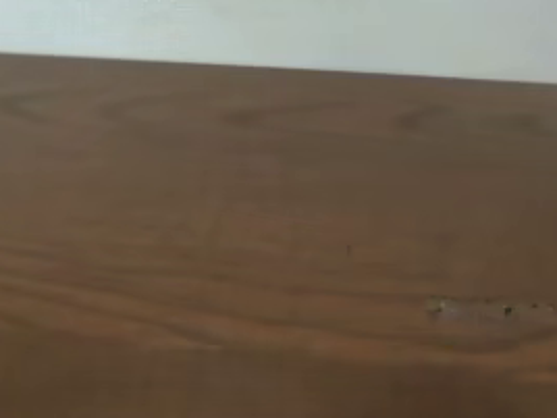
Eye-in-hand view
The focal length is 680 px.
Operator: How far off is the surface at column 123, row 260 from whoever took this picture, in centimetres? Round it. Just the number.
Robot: 39
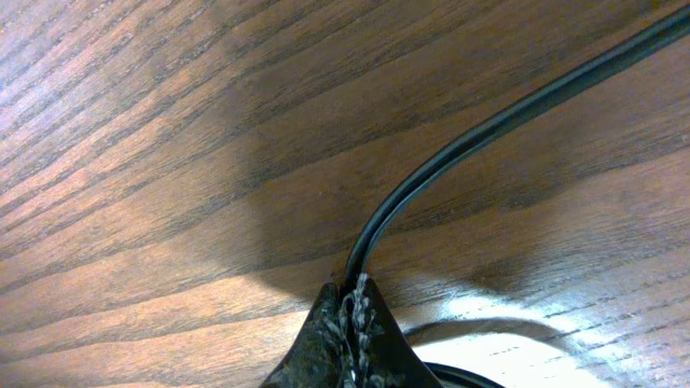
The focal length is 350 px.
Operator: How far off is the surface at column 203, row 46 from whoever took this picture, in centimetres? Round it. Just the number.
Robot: 9
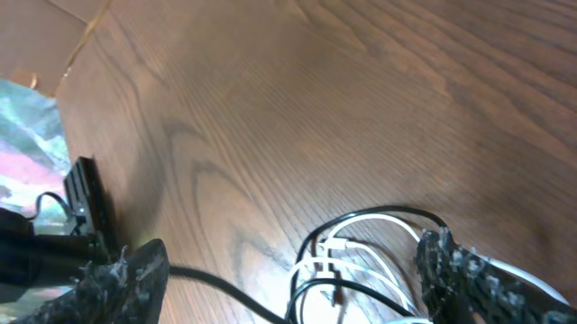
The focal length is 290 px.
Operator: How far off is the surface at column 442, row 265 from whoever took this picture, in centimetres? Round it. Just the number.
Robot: 8
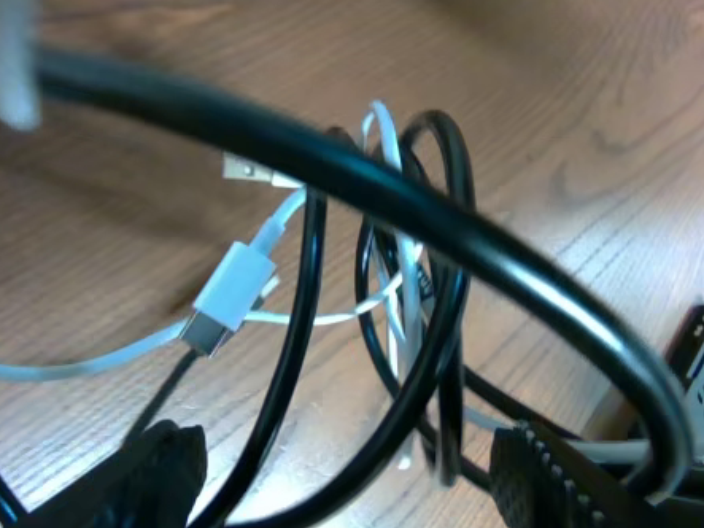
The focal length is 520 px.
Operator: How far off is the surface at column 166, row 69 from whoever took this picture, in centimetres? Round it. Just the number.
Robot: 23
